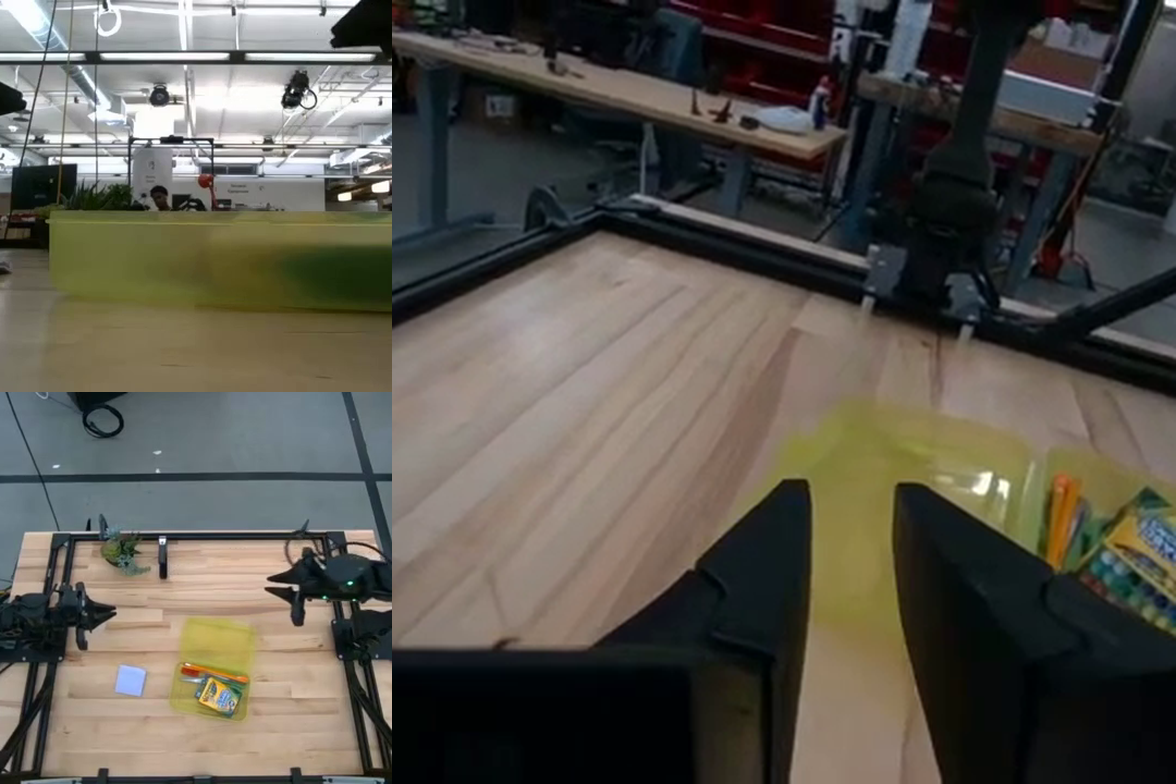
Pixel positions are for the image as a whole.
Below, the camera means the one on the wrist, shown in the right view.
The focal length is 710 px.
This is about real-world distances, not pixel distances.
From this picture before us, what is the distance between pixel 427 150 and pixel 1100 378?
3063 mm

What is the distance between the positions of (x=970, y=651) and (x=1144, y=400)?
722 millimetres

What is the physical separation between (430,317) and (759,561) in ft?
1.744

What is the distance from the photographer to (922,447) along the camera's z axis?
0.506 meters

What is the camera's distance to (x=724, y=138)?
2.263 m

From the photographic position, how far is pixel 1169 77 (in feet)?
16.072

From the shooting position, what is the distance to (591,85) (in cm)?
239.5

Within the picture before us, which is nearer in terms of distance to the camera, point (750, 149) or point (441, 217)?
point (750, 149)

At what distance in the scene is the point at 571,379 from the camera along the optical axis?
19.48 inches

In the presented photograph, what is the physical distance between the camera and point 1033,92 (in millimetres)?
2238

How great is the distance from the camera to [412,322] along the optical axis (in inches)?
20.51

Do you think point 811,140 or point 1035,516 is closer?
point 1035,516

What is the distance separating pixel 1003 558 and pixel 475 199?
378.5 cm

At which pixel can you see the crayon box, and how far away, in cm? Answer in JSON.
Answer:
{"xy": [1165, 569], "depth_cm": 38.1}

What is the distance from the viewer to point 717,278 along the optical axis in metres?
0.746

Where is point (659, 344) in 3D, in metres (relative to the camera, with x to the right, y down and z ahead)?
(-0.101, -0.038, 0.574)

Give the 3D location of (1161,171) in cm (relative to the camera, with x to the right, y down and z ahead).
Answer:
(275.0, -160.8, 506.2)

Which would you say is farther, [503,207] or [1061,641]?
[503,207]
